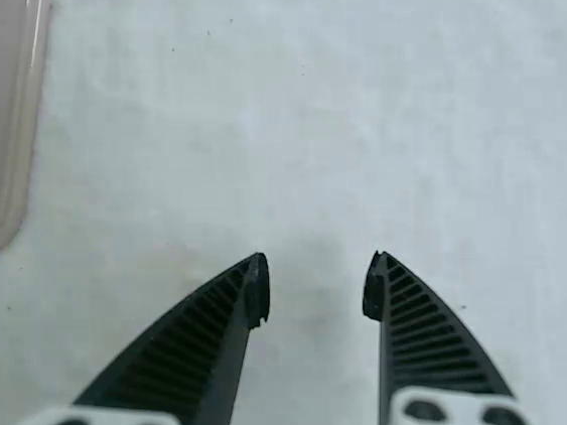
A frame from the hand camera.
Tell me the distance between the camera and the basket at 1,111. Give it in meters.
0.189
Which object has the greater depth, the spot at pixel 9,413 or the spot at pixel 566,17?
spot at pixel 566,17
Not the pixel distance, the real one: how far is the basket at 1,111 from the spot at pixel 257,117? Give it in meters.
0.104
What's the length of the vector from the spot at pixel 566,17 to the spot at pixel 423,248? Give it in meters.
0.147
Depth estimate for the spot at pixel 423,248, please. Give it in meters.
0.216
